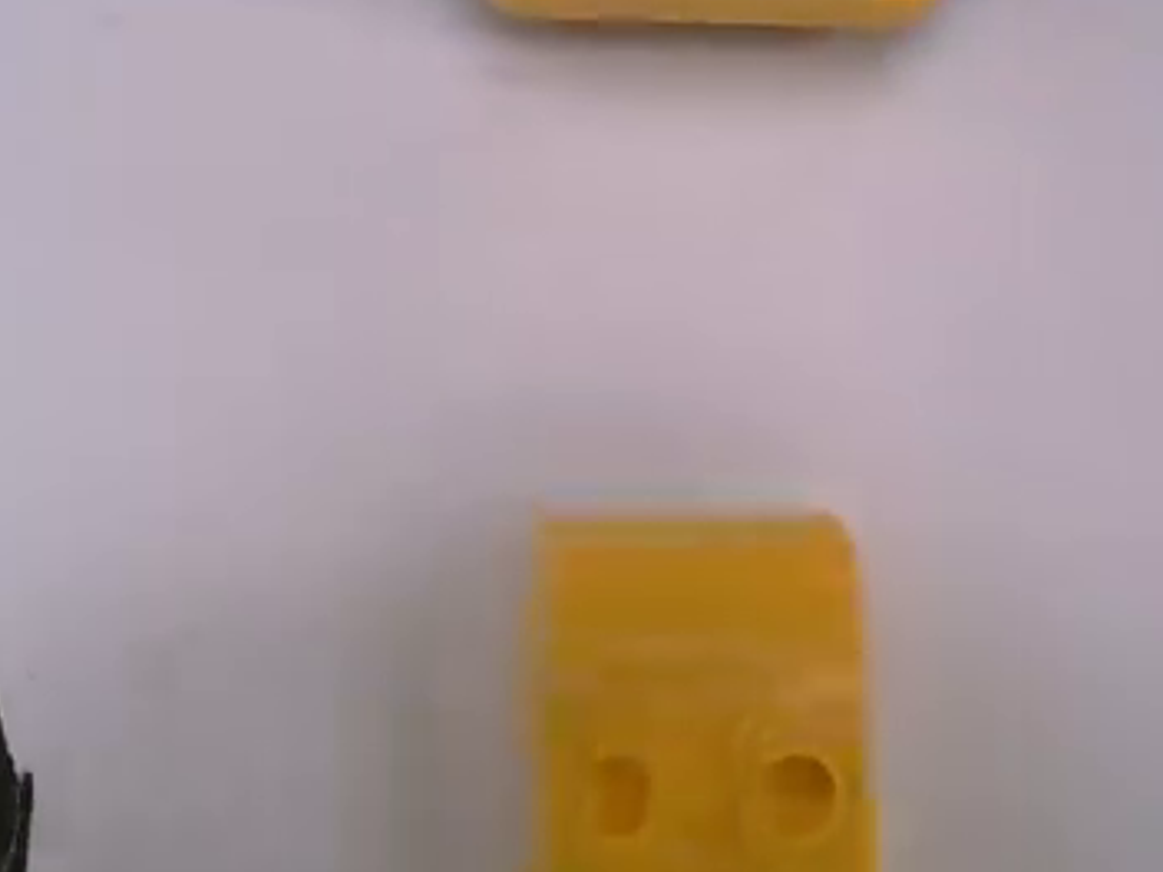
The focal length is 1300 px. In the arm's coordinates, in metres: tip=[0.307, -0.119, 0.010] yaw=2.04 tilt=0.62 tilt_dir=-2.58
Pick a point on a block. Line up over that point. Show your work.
Block: at (708, 800)
Spot straight below the gripper: (650, 704)
Error right in the image ~ 0.005 m
Error up in the image ~ -0.008 m
Image right, in the arm's axes = (cos(yaw), sin(yaw)) = (cos(2.04), sin(2.04)) = (-0.452, 0.892)
Image up, in the arm's axes = (-sin(yaw), cos(yaw)) = (-0.892, -0.452)
Move = error right * image right + error up * image up = 0.005 * (-0.452, 0.892) + (-0.008) * (-0.892, -0.452) = (0.005, 0.008) m
Target = tip + move = (0.307, -0.119) + (0.005, 0.008) = (0.312, -0.111) m
Length of the move = sqrt(0.005**2 + 0.008**2) = 0.009 m
Already lined up (within 0.02 m)? 0.009 < 0.02, so yes
